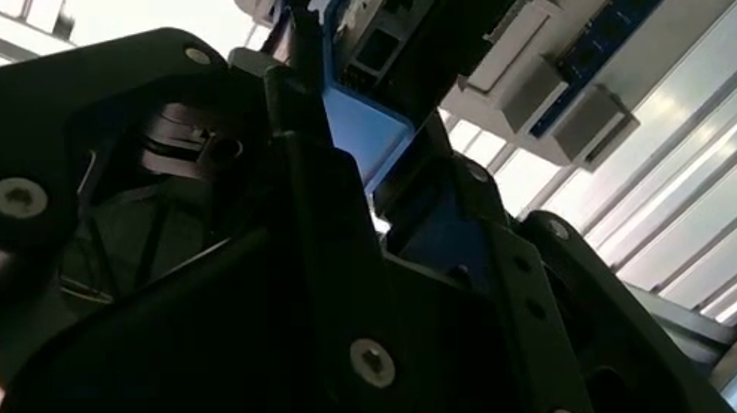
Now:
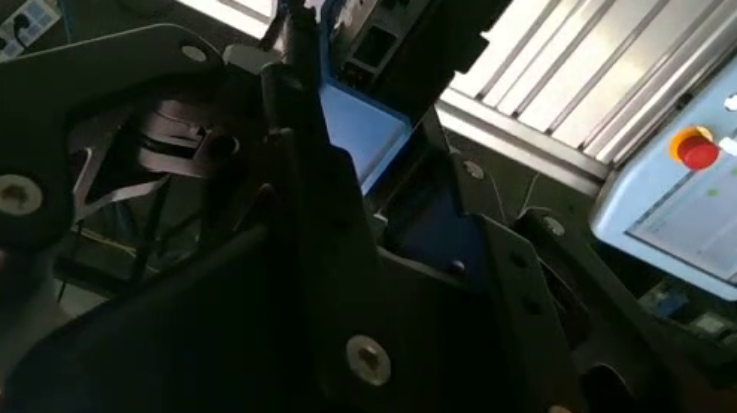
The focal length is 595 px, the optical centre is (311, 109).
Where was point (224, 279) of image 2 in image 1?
on the gripper
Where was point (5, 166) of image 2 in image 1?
on the gripper
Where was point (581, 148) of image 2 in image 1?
[695, 307]
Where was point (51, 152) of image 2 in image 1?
on the gripper
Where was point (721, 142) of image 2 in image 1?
out of view
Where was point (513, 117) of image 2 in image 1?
hidden
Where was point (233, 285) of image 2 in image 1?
on the gripper
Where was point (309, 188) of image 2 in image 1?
on the gripper
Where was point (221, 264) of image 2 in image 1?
on the gripper
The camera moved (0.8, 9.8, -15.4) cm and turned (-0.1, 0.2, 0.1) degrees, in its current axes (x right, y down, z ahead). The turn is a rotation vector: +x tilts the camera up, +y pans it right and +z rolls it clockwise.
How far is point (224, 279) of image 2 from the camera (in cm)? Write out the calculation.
Match in image 1: it moves with the camera, so can't triangulate
Depth ≈ 7.4 cm
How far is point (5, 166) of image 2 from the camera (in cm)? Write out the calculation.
Match in image 1: it moves with the camera, so can't triangulate
Depth ≈ 6.8 cm
